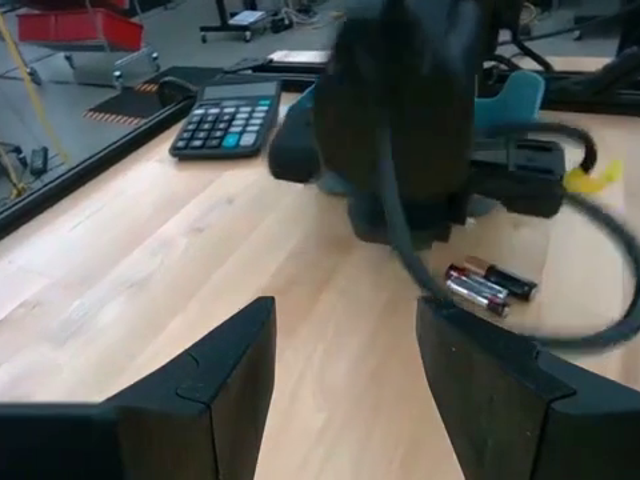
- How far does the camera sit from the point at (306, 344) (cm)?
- The depth is 28.9 centimetres.
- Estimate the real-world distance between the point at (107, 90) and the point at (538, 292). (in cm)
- It's about 422.5 centimetres.
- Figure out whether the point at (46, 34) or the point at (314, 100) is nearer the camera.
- The point at (314, 100).
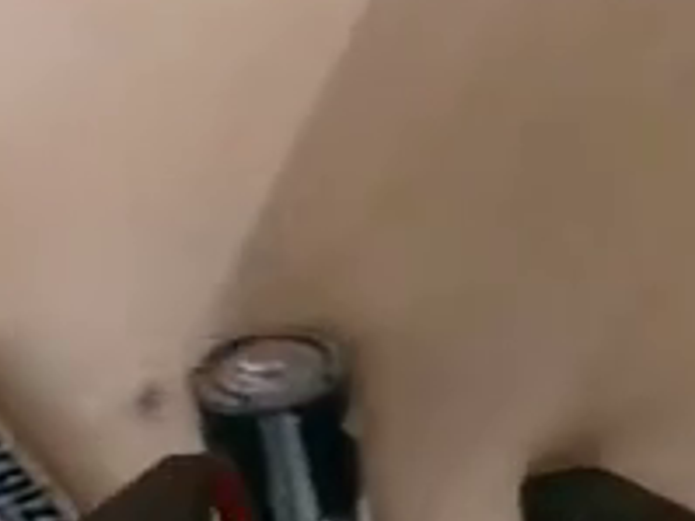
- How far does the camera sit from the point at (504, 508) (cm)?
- The depth is 9.8 centimetres.
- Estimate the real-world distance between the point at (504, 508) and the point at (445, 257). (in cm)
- It's about 2.5 centimetres.
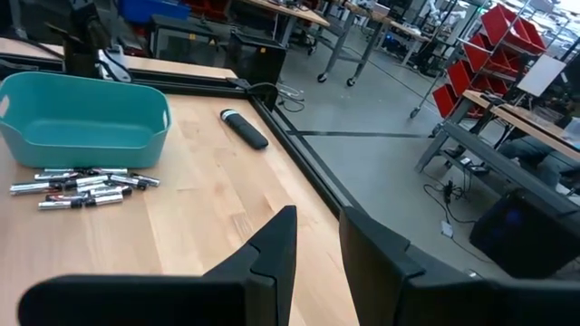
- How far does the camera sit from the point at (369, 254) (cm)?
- The depth is 7.6 centimetres.
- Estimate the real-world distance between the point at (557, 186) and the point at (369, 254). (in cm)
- It's about 300.7 centimetres.
